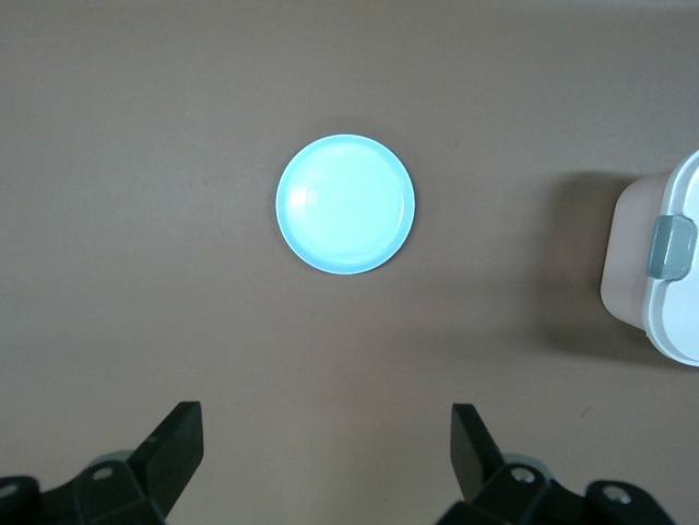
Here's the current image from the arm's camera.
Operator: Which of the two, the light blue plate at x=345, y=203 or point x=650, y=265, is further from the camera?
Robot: The light blue plate at x=345, y=203.
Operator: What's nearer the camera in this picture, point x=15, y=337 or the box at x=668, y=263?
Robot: It's the box at x=668, y=263.
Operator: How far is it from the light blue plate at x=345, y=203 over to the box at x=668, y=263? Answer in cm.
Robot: Roughly 37.5cm.
